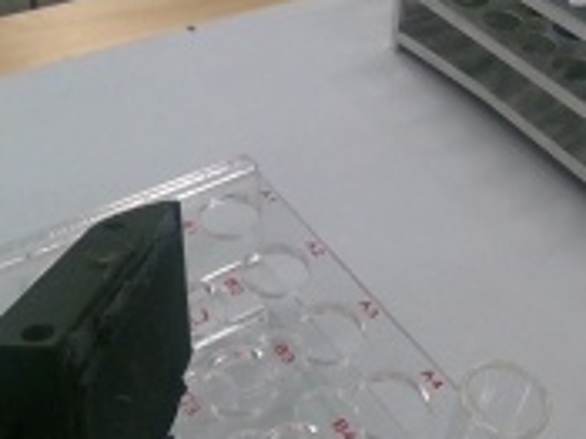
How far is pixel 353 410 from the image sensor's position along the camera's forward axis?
15.7 centimetres

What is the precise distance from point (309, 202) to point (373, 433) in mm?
165

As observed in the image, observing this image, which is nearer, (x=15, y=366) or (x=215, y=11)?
(x=15, y=366)

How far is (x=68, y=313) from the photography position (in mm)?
71

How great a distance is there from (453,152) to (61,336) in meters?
0.283

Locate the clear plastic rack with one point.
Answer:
(319, 390)

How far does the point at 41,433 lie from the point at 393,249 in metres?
0.227

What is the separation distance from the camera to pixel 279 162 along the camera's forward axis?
32.7 centimetres

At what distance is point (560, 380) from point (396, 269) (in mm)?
73

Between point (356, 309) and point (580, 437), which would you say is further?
point (580, 437)

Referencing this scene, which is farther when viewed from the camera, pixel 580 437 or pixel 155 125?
pixel 155 125

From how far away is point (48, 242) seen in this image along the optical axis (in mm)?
192

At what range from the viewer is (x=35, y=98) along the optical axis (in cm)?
36.5

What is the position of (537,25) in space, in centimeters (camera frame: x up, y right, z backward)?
(8.7, 11.0, -31.8)

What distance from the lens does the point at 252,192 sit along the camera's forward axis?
0.206m

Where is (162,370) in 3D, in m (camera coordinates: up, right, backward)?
(-0.018, -0.016, -0.090)

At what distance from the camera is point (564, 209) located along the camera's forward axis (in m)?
0.302

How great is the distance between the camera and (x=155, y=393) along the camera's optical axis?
0.087m
